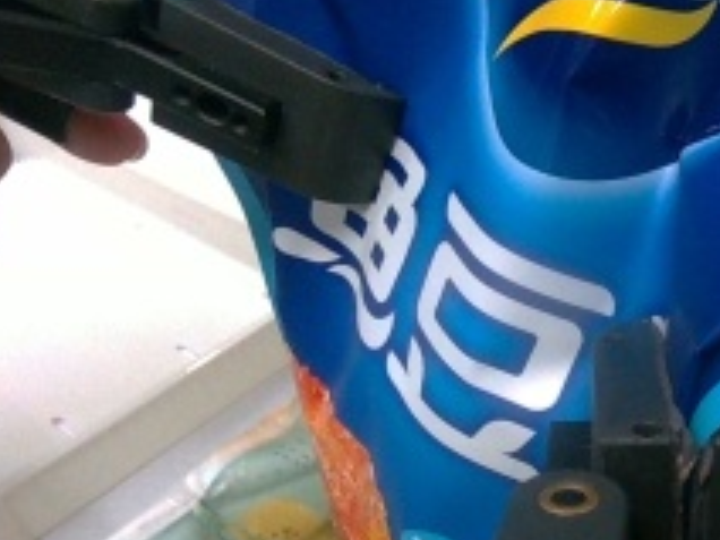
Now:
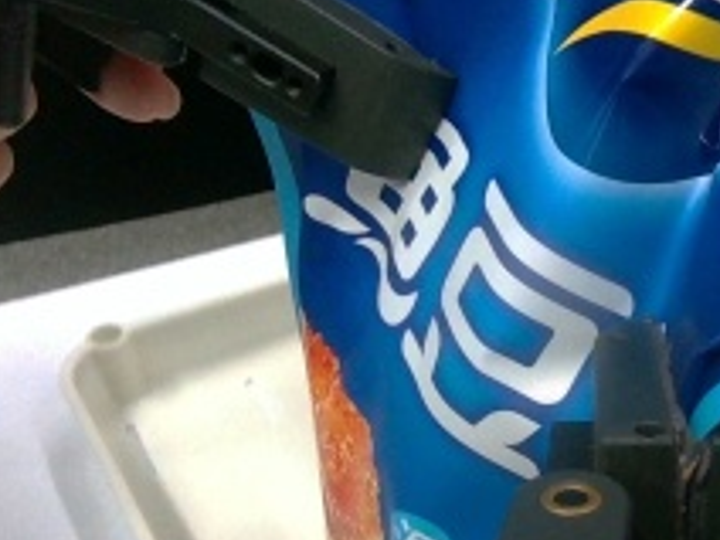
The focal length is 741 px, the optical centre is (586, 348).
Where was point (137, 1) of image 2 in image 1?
moved
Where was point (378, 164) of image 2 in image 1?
moved
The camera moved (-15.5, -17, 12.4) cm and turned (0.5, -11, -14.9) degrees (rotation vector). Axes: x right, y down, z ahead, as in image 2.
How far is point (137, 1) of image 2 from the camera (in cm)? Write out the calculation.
Match in image 1: it moved, so can't triangulate
Estimated depth ≈ 11.2 cm
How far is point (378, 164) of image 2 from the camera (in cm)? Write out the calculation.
Match in image 1: it moved, so can't triangulate
Estimated depth ≈ 11.2 cm
